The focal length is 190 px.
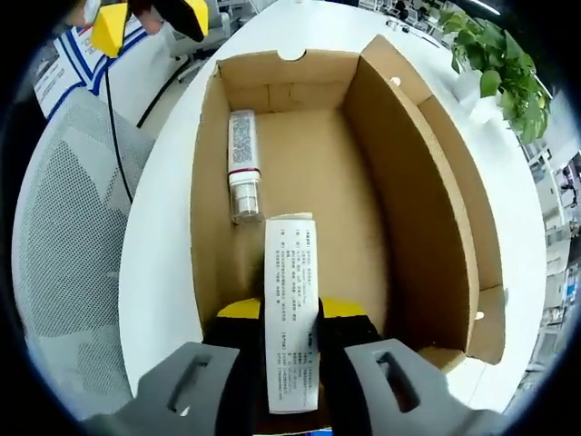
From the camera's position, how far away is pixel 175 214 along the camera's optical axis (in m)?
0.18

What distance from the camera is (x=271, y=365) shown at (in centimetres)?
7.5

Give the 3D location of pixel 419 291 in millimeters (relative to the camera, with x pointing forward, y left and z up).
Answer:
(127, -109, -65)

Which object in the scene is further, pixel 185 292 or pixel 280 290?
pixel 185 292

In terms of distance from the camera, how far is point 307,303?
0.09 m

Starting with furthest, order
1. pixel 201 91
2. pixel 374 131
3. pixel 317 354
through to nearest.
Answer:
pixel 201 91 → pixel 374 131 → pixel 317 354

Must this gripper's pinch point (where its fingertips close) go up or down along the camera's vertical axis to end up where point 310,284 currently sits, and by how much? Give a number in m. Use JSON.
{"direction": "up", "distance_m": 0.020}

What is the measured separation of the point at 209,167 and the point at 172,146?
0.14 metres

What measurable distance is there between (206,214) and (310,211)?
0.10 m

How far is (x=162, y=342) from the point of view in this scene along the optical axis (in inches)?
5.34

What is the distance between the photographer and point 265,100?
0.20 meters

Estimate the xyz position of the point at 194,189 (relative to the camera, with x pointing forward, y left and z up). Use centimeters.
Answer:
(9.5, 5.3, 1.4)

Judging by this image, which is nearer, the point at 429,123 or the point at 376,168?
the point at 376,168

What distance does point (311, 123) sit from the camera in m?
0.21

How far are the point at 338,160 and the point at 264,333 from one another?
0.585 ft

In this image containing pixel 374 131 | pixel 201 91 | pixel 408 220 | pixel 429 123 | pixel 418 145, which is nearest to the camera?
pixel 418 145

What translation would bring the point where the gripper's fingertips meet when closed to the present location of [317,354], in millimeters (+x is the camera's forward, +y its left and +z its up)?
(-49, -2, -16)

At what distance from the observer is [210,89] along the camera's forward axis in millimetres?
123

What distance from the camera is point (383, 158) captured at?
165 millimetres

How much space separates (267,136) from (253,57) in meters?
0.09

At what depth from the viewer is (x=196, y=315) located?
15.0 centimetres

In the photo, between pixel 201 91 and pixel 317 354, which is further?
pixel 201 91

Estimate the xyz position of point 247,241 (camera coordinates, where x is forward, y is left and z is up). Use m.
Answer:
(0.169, 0.040, -0.023)

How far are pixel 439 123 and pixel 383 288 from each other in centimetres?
24.3

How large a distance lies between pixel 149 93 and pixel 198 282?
2.02 m

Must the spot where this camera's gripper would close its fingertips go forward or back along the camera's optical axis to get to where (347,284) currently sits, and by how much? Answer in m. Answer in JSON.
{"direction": "forward", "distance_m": 0.033}

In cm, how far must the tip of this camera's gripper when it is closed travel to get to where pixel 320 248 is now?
5.2
